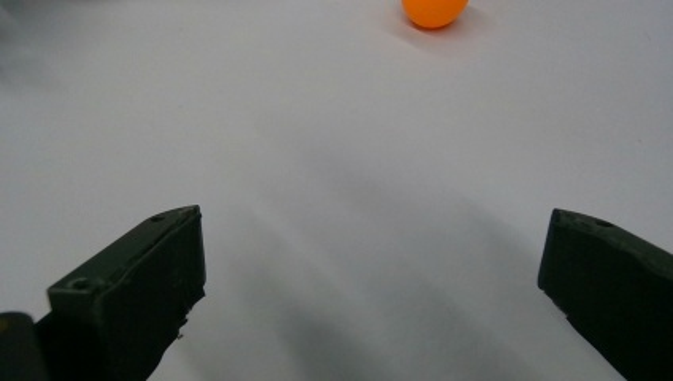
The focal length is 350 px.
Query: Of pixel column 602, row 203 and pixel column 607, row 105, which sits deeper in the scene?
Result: Farther: pixel column 607, row 105
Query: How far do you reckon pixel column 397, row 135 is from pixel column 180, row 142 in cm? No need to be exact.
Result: About 11 centimetres apart.
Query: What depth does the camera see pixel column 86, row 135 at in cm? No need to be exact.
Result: Somewhere near 18 centimetres.
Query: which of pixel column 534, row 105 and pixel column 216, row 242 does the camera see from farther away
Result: Farther: pixel column 534, row 105
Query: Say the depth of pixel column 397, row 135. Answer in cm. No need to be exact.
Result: Depth: 17 centimetres.
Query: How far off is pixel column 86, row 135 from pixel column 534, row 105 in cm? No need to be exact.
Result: My estimate is 23 centimetres.
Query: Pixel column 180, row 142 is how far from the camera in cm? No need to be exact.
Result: Around 17 centimetres.
